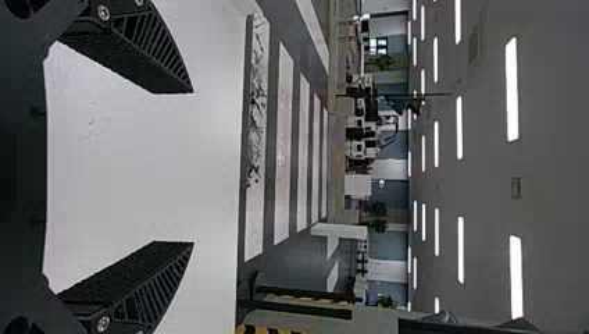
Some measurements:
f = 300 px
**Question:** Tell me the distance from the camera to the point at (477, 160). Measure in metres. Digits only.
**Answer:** 5.04

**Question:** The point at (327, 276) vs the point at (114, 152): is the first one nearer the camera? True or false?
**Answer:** False.

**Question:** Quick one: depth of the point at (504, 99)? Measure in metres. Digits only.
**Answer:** 3.95

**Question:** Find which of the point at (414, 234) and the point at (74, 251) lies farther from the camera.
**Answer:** point at (414, 234)

